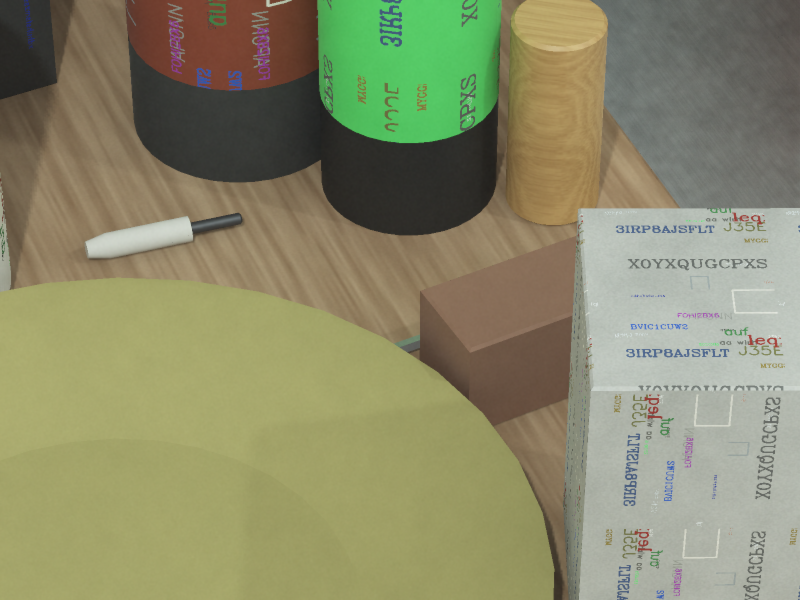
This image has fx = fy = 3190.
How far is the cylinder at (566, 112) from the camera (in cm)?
105.2
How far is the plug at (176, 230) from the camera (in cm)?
108.3
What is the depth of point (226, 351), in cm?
100.6
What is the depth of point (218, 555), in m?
0.955
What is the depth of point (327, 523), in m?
0.965
